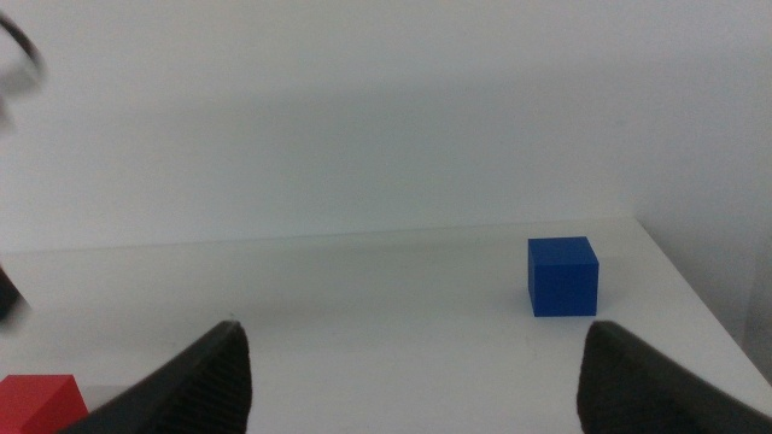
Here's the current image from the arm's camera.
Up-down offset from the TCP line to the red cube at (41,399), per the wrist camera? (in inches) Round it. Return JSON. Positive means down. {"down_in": 6}
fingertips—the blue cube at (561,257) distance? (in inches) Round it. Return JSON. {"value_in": 14}
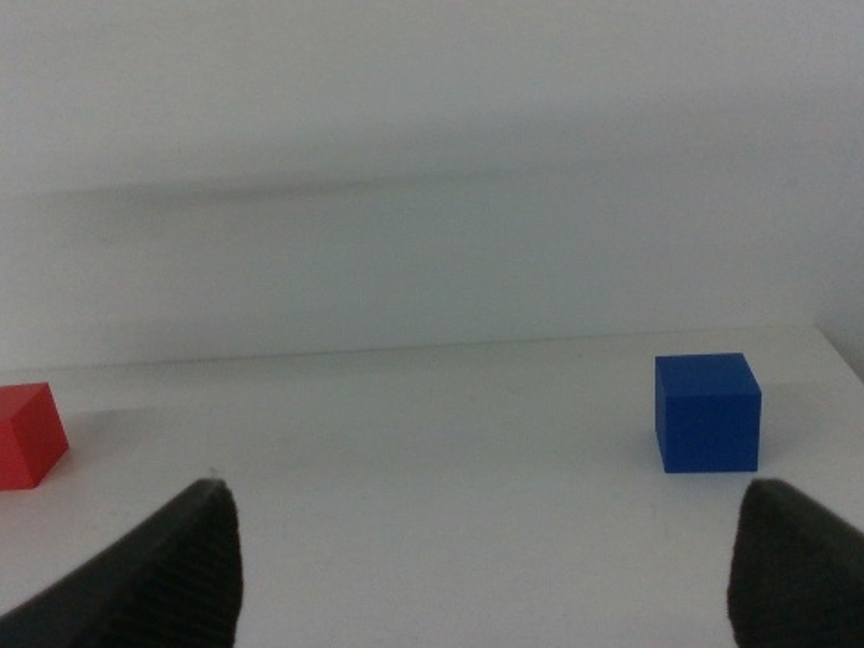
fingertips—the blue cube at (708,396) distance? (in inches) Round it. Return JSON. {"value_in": 14}
